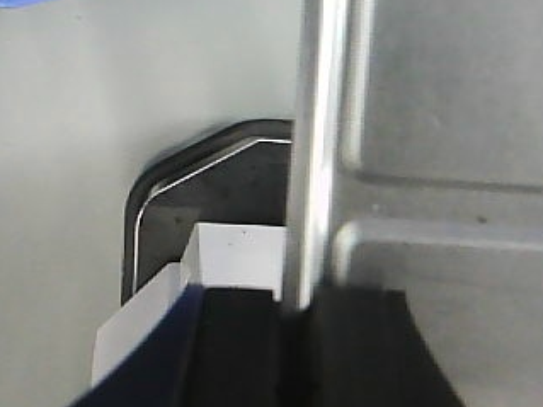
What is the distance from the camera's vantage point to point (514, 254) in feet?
0.402

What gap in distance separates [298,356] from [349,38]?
0.144ft

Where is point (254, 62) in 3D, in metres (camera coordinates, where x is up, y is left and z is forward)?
(0.168, 0.021, 0.992)

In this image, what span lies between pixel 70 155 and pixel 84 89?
0.263 ft

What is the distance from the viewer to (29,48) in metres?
0.975

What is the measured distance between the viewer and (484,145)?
0.119 m

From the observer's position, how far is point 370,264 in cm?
12.2

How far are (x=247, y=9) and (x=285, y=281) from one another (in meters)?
0.899

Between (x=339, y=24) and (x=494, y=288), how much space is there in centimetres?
4.5

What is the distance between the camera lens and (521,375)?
0.421 ft

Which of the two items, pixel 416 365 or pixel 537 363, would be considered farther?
pixel 537 363

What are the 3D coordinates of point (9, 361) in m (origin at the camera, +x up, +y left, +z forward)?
(-0.191, 0.317, 1.031)

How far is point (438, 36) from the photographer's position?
116 mm

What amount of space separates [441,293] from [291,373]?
0.028 m

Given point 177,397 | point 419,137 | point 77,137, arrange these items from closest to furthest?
point 177,397 → point 419,137 → point 77,137

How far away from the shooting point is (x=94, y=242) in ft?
3.277

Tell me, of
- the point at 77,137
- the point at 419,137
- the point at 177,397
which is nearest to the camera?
the point at 177,397

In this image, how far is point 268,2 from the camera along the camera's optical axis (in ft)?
3.320

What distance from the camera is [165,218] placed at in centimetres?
103.2

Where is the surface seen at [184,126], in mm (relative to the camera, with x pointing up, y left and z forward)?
(92, 105, 1007)

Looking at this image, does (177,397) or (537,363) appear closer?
(177,397)

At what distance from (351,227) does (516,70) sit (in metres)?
0.032
